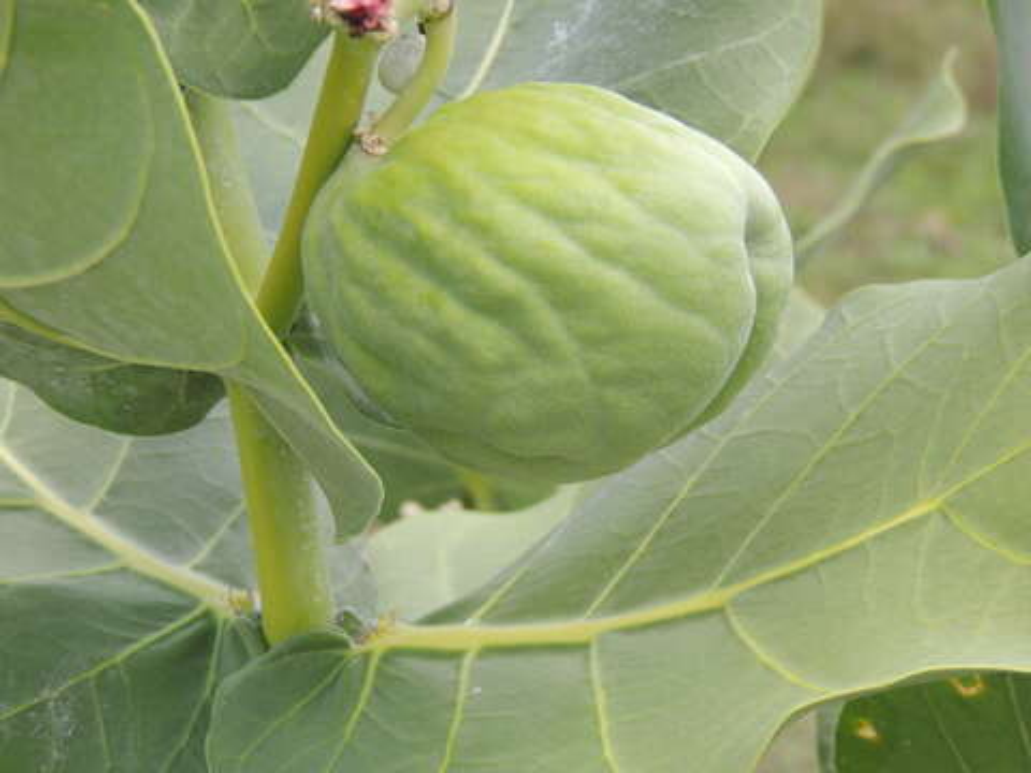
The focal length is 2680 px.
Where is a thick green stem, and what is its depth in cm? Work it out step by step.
Pixel: (254, 434)
Edges: (211, 99), (301, 632)
Size in pixels = √((301 - 211)² + (632 - 99)²) = 541 px
True size ≈ 11.1 cm
Depth = focal length × true size / size in pixels = 2680 × 11.1 / 541 = 55.0 cm
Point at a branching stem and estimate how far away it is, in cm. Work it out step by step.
Pixel: (316, 170)
Edges: (269, 325), (359, 39)
Size in pixels = √((359 - 269)² + (325 - 39)²) = 300 px
True size ≈ 5.6 cm
Depth = focal length × true size / size in pixels = 2680 × 5.6 / 300 = 50.0 cm
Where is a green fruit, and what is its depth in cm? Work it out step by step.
Pixel: (550, 278)
Edges: (310, 282), (791, 273)
Size in pixels = √((791 - 310)² + (282 - 273)²) = 481 px
True size ≈ 8.6 cm
Depth = focal length × true size / size in pixels = 2680 × 8.6 / 481 = 47.9 cm
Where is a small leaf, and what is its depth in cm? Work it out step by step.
Pixel: (894, 153)
Edges: (797, 263), (959, 84)
Size in pixels = √((959 - 797)² + (263 - 84)²) = 241 px
True size ≈ 6.9 cm
Depth = focal length × true size / size in pixels = 2680 × 6.9 / 241 = 76.7 cm
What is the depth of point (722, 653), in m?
0.55
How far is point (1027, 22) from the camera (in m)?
0.55
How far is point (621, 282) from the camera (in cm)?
47.2
